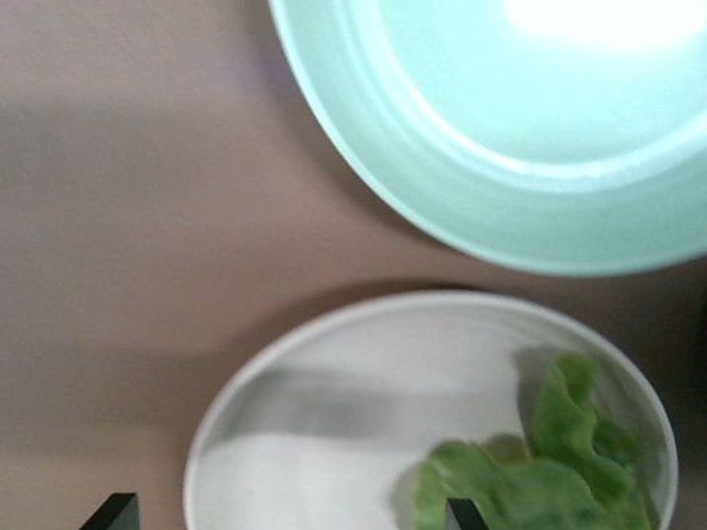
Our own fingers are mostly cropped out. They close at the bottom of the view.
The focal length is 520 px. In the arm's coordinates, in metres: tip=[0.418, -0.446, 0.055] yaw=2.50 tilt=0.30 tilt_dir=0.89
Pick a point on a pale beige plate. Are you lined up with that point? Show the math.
Pale beige plate: pixel (322, 469)
Going straight down, the gripper lands at: (301, 425)
Offset right in the image ≈ 0.007 m
Offset up in the image ≈ -0.023 m
Image right, in the arm's axes = (cos(yaw), sin(yaw)) = (cos(2.50), sin(2.50)) = (-0.801, 0.598)
Image up, in the arm's axes = (-sin(yaw), cos(yaw)) = (-0.598, -0.801)
Move = offset right × image right + offset up × image up = 0.007 × (-0.801, 0.598) + (-0.023) × (-0.598, -0.801) = (0.008, 0.023) m
Goal = tip + move = (0.418, -0.446) + (0.008, 0.023) = (0.426, -0.423) m
Distance to move = √(0.008² + 0.023²) = 0.024 m
Lined up (within 0.02 m)? 0.024 ≥ 0.02, so no
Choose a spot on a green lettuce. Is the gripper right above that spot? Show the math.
Green lettuce: pixel (563, 497)
Going straight down, the gripper lands at: (301, 425)
Offset right in the image ≈ 0.103 m
Offset up in the image ≈ -0.021 m
Image right, in the arm's axes = (cos(yaw), sin(yaw)) = (cos(2.50), sin(2.50)) = (-0.801, 0.598)
Image up, in the arm's axes = (-sin(yaw), cos(yaw)) = (-0.598, -0.801)
Move = offset right × image right + offset up × image up = 0.103 × (-0.801, 0.598) + (-0.021) × (-0.598, -0.801) = (-0.070, 0.078) m
Goal = tip + move = (0.418, -0.446) + (-0.070, 0.078) = (0.348, -0.368) m
Distance to move = √((-0.070)² + 0.078²) = 0.105 m
Lined up (within 0.02 m)? 0.105 ≥ 0.02, so no
